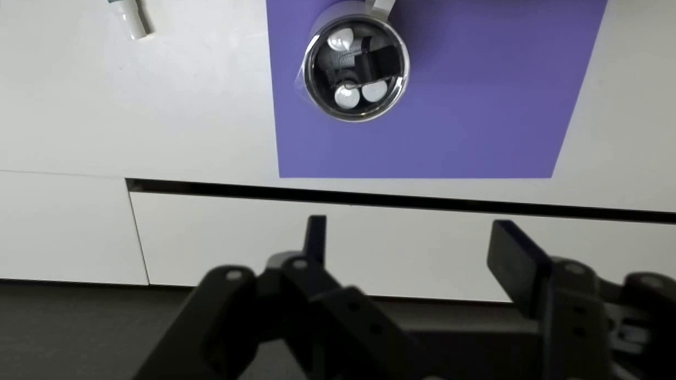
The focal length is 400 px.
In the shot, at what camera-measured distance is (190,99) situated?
434mm

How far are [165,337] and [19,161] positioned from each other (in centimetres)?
50.8

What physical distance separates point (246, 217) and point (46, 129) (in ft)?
0.79

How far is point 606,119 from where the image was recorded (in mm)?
451

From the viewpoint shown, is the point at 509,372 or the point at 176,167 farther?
the point at 176,167

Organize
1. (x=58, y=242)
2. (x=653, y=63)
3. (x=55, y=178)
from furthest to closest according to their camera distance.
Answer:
1. (x=58, y=242)
2. (x=55, y=178)
3. (x=653, y=63)

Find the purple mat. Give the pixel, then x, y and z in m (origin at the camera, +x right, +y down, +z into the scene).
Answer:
(478, 103), at (0.151, -0.093, 0.437)

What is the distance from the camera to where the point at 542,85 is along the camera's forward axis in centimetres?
42.7

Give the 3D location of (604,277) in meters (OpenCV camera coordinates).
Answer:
(0.380, 0.124, 0.578)

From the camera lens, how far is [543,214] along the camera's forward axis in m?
0.52

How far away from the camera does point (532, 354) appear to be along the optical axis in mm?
89

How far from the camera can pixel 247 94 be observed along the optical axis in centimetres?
43.1

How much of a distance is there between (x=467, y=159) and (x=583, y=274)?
1.201ft

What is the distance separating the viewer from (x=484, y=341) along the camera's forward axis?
93 millimetres

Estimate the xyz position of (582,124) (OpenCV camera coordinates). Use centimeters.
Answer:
(27.3, -7.3, 45.3)

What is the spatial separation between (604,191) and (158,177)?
543 mm

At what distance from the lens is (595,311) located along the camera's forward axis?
94 millimetres

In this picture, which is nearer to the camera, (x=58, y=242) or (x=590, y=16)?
(x=590, y=16)
